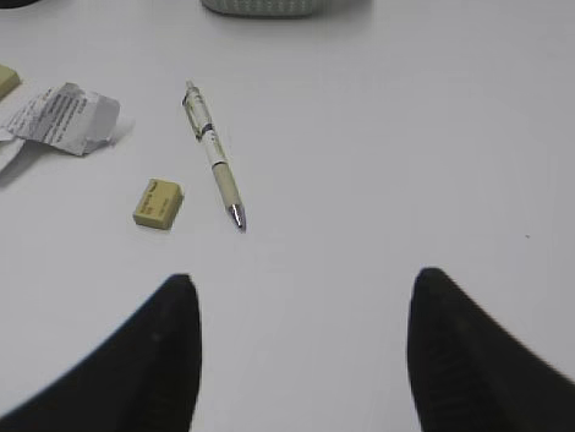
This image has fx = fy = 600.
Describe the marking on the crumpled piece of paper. Lines of dark printed text
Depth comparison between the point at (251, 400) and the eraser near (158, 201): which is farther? the eraser near (158, 201)
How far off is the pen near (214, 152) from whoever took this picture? The camera is 43.3 cm from the pen near (214, 152).
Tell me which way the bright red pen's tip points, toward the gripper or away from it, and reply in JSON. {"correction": "the pen is not bright red; it is pale cream", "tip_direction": "toward the gripper"}
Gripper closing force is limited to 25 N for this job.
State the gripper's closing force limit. 25 N
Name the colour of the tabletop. White or light grey
